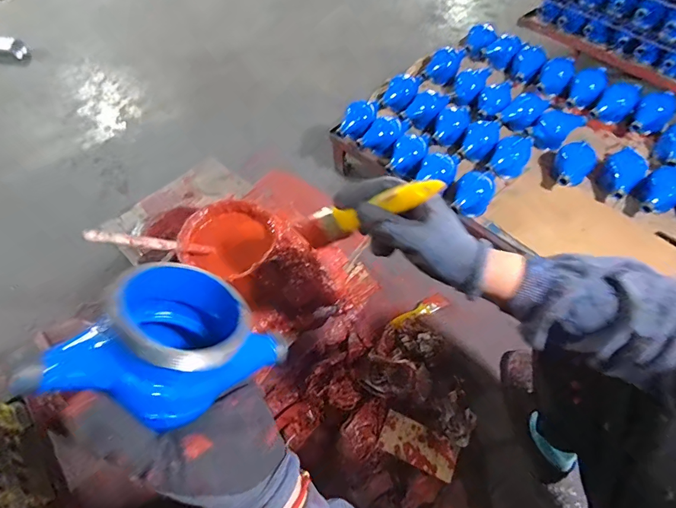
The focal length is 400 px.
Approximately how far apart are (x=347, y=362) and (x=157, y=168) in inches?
48.82

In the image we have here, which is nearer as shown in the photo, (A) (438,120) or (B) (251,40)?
(A) (438,120)

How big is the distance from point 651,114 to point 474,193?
24.70 inches

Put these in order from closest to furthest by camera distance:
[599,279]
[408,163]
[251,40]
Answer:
[599,279]
[408,163]
[251,40]

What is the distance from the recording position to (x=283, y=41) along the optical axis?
1.823 metres

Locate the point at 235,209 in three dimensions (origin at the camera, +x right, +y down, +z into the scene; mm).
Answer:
(-165, -72, 637)

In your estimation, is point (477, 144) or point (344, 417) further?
point (477, 144)

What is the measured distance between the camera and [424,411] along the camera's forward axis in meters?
0.805

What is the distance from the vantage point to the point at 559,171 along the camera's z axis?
104.3 centimetres

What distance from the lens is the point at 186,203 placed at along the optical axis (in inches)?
49.32

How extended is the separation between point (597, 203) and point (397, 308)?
0.579 metres

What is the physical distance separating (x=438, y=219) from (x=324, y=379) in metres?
0.598

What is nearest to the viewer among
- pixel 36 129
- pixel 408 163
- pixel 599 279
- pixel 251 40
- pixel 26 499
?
pixel 599 279

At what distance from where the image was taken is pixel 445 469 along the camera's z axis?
77.8 cm

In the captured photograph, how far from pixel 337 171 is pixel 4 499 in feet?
3.489

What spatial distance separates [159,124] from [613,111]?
163.4cm

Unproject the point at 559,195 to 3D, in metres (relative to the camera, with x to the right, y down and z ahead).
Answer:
(0.573, -0.151, 1.022)

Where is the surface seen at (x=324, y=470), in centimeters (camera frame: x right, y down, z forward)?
(-2.8, 42.8, 78.0)

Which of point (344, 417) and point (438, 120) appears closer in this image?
point (344, 417)

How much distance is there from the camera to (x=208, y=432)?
23.9cm

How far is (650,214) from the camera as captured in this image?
38.38 inches

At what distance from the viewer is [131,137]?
157.5cm

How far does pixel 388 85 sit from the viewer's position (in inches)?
49.04
